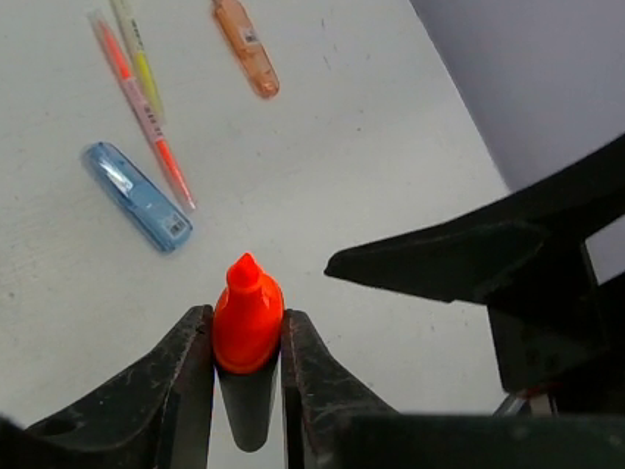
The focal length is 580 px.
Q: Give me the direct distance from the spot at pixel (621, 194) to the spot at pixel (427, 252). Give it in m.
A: 0.063
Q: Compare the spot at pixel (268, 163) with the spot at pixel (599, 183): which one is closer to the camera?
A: spot at pixel (599, 183)
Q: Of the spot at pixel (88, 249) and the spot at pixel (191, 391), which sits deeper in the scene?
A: spot at pixel (88, 249)
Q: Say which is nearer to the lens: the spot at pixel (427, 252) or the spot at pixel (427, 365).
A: spot at pixel (427, 252)
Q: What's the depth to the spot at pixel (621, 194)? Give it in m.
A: 0.189
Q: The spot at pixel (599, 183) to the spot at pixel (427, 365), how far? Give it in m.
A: 0.352
